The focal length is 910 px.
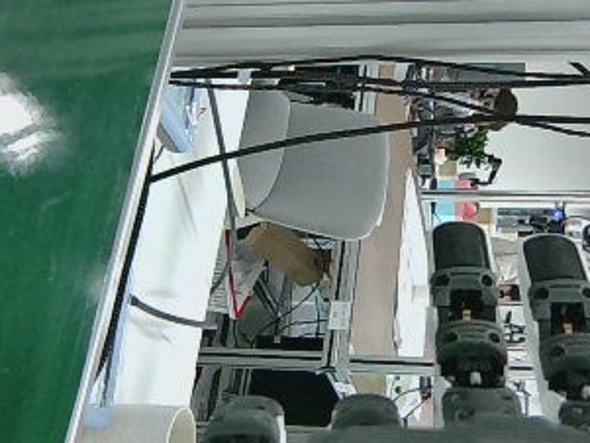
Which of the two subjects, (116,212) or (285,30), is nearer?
(116,212)

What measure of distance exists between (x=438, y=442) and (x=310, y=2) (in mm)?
477

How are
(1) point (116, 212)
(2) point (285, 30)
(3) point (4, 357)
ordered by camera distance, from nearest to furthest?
(3) point (4, 357) < (1) point (116, 212) < (2) point (285, 30)

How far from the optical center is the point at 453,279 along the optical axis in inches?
12.77

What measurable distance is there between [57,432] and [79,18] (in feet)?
0.49

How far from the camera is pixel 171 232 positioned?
3.865 feet

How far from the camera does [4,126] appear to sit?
11.55 inches

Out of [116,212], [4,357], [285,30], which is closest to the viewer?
[4,357]

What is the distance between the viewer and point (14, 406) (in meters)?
0.31

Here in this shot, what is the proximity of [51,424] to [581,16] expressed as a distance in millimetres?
390

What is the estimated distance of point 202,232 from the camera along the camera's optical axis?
1.30 metres

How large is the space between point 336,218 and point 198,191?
2.377 ft

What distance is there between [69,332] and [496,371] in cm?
15.5

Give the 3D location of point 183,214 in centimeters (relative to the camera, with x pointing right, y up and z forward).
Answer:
(-14.5, 1.0, 121.4)

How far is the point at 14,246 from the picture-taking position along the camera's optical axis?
0.991ft

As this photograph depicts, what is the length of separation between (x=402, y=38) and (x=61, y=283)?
313 mm

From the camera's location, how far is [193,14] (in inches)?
23.91

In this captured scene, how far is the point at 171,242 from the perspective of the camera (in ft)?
3.87

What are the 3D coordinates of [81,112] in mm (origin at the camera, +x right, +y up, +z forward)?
(-79, 41, 346)

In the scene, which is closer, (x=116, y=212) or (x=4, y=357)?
(x=4, y=357)

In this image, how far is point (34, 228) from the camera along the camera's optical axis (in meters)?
0.31

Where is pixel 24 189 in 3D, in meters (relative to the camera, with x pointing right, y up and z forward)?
(-0.088, 0.011, 0.307)
